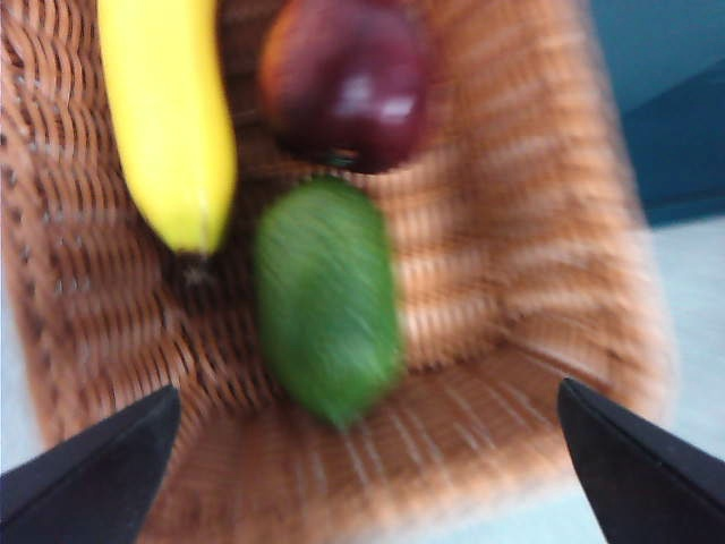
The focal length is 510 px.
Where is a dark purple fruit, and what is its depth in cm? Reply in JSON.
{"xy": [346, 79], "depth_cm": 16.4}
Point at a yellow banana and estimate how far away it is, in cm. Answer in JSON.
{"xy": [170, 115], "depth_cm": 17.2}
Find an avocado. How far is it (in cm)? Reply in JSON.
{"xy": [327, 299], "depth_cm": 16.2}
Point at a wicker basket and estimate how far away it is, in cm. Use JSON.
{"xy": [510, 228], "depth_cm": 20.5}
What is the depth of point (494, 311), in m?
0.219
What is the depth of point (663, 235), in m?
0.241
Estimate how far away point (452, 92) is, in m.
0.220
